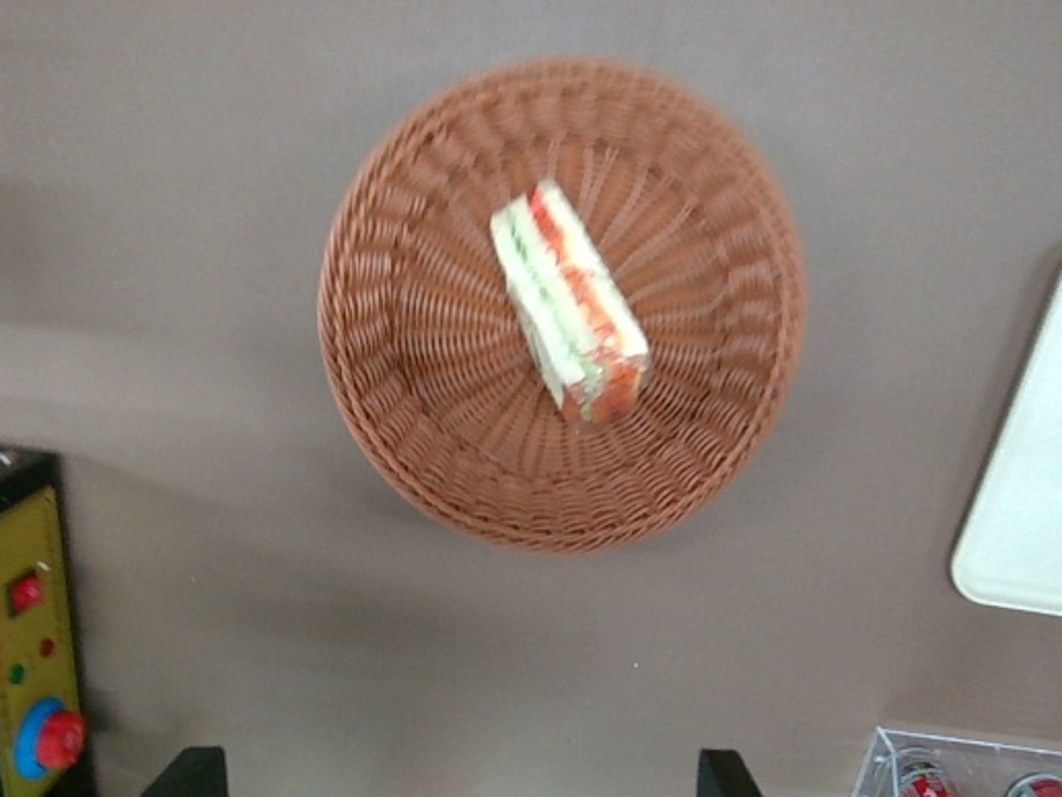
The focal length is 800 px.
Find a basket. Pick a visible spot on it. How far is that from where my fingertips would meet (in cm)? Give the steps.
Where the fingertips would meet: pixel (469, 761), depth ≈ 16.3 cm
Basket: pixel (443, 396), depth ≈ 54.4 cm
Forward = object depth - fingertip depth = 54.4 - 16.3 = 38.1 cm
Right of the fingertips ≈ -4.6 cm
Down from the fingertips ≈ -12.6 cm
Straight-line distance = √(forward² + right² + down²) = √(38.1² + (-4.6)² + (-12.6)²) = 40.4 cm
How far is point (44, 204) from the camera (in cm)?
52.1
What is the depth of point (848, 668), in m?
0.625
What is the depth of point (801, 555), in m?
0.593
